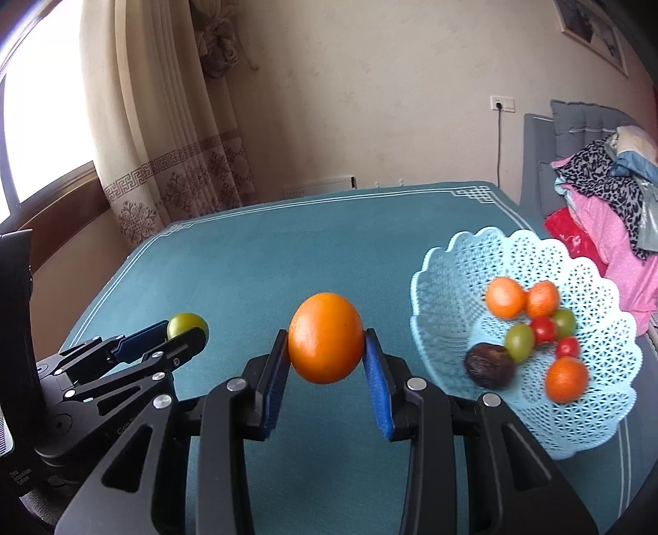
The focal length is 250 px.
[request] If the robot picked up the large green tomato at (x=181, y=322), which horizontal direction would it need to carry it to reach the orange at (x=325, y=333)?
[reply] right
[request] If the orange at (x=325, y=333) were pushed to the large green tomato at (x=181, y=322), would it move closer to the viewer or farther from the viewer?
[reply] farther
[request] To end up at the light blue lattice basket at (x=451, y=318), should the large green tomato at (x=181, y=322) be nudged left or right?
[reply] right
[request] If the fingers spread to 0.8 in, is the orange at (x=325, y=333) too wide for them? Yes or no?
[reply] yes
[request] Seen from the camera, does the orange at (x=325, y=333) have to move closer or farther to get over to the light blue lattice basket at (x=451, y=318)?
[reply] farther
